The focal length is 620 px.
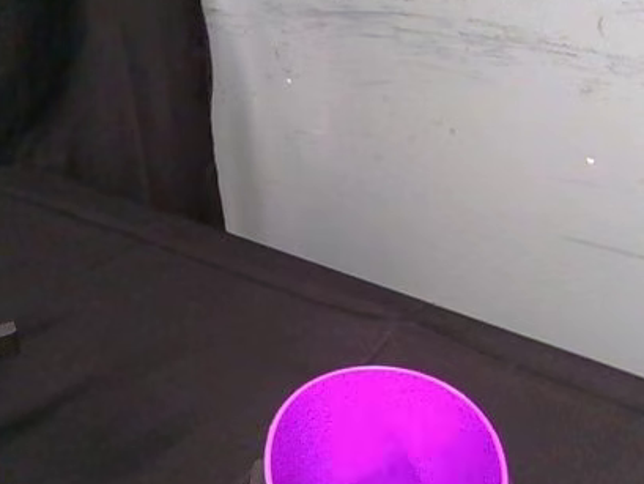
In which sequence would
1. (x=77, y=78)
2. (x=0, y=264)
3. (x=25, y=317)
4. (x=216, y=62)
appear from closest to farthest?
1. (x=25, y=317)
2. (x=0, y=264)
3. (x=77, y=78)
4. (x=216, y=62)

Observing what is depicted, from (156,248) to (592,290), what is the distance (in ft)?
1.525

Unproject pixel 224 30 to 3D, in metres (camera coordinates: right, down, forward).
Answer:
(-0.134, -0.289, 0.879)

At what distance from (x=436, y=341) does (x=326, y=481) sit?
27.1 centimetres

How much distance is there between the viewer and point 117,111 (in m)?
0.830

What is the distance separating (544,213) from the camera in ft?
2.223

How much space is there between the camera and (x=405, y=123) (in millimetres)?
750

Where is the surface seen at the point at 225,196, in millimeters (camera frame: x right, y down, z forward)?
(-156, -73, 1024)

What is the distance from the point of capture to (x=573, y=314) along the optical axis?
0.701m

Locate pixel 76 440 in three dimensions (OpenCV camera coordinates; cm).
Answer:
(-14.7, 11.9, 36.5)

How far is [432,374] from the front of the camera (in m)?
0.407

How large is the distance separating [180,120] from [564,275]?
1.674ft

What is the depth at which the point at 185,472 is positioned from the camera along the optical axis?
0.341 metres

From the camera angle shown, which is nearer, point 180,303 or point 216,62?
point 180,303

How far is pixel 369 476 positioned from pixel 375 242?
0.677 metres

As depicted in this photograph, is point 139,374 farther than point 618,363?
No

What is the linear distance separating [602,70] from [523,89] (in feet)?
0.259

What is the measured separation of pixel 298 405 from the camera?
6.54 inches

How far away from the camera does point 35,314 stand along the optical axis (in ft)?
1.603

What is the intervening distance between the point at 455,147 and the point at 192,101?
1.097 ft

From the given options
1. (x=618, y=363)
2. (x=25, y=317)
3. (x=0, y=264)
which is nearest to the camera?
(x=25, y=317)

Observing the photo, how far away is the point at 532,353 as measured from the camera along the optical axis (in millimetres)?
420

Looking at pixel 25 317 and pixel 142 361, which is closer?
pixel 142 361
